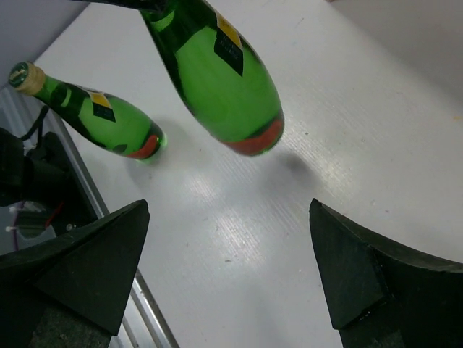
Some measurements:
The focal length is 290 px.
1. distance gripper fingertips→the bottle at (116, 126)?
From the fingertips, the distance to the bottle at (116, 126) comes to 23.9cm.
